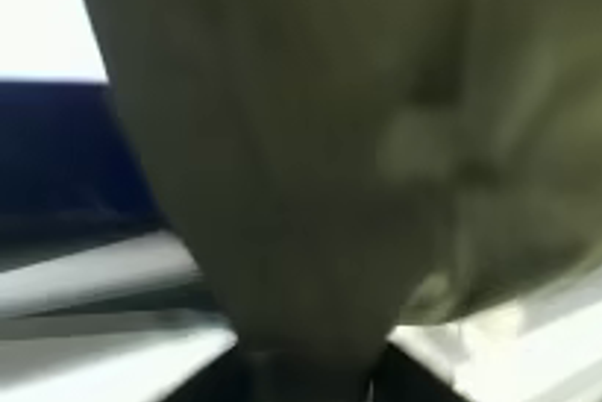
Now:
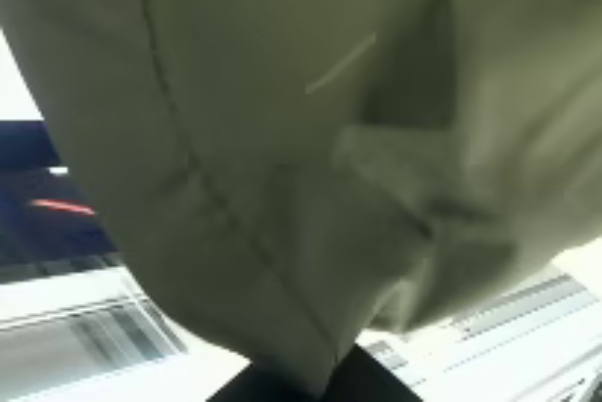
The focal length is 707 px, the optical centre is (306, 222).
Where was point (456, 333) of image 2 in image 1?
[523, 309]
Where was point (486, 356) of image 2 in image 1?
[552, 334]
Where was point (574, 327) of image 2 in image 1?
out of view
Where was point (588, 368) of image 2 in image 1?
out of view
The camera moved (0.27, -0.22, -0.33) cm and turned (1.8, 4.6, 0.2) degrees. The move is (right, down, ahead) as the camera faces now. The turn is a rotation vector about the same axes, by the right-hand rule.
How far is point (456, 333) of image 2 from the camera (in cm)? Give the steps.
Same point in image 1: (523, 309)
Lens distortion: small
Corrected for the turn = (523, 309) rotated by (-1.8, -4.6, -0.2) degrees = (463, 329)
Disparity in x = 463 - 456 = 7 px, too small to triangulate
Depth ≈ 32.5 cm
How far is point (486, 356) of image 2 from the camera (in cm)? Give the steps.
Same point in image 1: (552, 334)
Lens distortion: small
Corrected for the turn = (552, 334) rotated by (-1.8, -4.6, -0.2) degrees = (492, 353)
Disparity in x = 492 - 486 = 6 px, too small to triangulate
Depth ≈ 35.3 cm
